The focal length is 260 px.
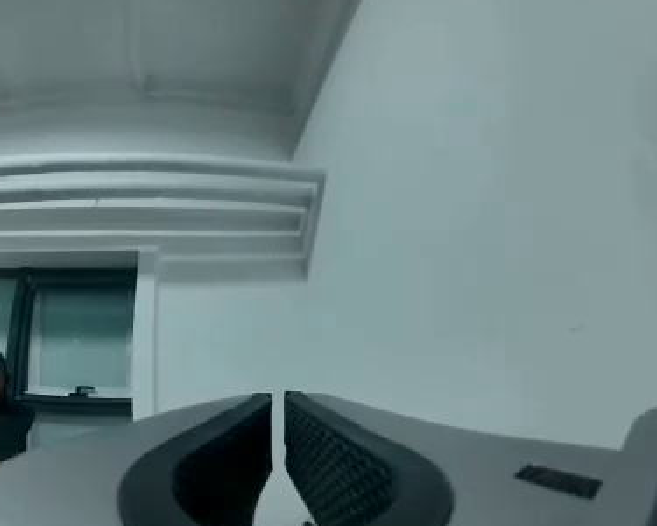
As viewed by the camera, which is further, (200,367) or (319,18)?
(319,18)

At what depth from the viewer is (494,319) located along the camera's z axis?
2.009 feet

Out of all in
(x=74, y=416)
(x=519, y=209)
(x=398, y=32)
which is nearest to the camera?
(x=519, y=209)

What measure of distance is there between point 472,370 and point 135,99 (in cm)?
256.1

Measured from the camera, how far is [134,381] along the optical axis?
40.17 inches

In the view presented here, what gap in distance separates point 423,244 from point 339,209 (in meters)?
0.557

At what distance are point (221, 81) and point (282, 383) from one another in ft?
7.330

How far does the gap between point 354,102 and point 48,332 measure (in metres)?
2.210

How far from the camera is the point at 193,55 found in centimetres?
149.5

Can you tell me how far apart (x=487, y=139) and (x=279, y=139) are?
160.4 centimetres

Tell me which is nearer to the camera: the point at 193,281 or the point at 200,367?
the point at 200,367

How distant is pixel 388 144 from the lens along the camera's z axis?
948 mm

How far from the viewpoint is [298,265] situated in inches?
64.61

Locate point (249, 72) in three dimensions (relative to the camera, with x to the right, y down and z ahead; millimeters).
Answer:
(-571, -1514, 1759)

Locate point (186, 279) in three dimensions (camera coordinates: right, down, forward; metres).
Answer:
(-0.787, 0.095, 1.338)

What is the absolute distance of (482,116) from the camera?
1.998 ft

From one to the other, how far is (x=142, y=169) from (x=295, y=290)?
1.053 metres

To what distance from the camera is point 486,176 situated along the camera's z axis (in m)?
0.626

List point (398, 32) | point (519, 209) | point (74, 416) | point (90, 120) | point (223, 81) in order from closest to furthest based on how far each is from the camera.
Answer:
point (519, 209) < point (398, 32) < point (74, 416) < point (90, 120) < point (223, 81)

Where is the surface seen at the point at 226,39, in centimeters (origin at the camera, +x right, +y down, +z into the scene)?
(-66.6, -162.9, 147.5)

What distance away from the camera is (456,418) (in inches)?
26.70

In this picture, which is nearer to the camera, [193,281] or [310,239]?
[193,281]

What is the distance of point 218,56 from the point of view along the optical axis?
1571 millimetres
